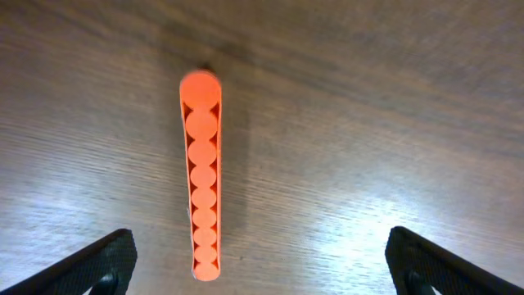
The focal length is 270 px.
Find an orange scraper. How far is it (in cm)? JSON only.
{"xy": [201, 88], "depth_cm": 12.1}
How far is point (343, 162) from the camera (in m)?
0.166
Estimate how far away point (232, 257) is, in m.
0.186
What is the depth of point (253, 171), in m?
0.163
